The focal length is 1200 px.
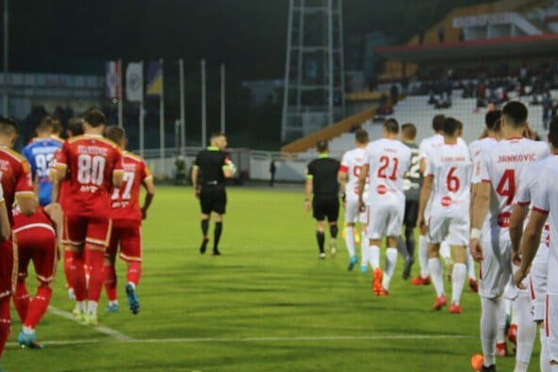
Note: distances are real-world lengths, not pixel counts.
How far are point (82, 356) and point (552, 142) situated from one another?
213 inches

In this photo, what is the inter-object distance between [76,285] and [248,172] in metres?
52.7

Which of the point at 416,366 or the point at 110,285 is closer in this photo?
the point at 416,366

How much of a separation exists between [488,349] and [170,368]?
2812 millimetres

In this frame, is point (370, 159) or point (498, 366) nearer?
point (498, 366)

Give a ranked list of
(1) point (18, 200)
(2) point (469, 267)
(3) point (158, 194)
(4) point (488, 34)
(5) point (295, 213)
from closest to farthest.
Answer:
(1) point (18, 200) < (2) point (469, 267) < (5) point (295, 213) < (3) point (158, 194) < (4) point (488, 34)

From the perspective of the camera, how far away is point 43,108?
6762 centimetres

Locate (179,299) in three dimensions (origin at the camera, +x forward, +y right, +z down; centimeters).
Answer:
(1614, -134, 152)

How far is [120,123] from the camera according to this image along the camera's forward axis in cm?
6618

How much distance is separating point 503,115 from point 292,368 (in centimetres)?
295

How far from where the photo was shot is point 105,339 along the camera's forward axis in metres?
12.5

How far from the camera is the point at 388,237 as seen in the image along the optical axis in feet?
54.0

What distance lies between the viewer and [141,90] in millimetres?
63920

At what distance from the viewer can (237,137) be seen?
7628 cm

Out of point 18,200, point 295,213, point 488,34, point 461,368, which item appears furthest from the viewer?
point 488,34

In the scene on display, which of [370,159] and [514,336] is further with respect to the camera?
[370,159]

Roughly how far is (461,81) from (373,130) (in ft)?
18.1

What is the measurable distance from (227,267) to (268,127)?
56.7m

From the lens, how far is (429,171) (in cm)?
1425

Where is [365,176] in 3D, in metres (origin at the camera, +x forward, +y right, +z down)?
(16.45, 1.18, -0.13)

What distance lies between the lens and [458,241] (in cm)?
1408

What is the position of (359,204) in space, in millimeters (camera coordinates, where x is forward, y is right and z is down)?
(16631, 1119, 262)

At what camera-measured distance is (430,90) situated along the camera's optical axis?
6647cm
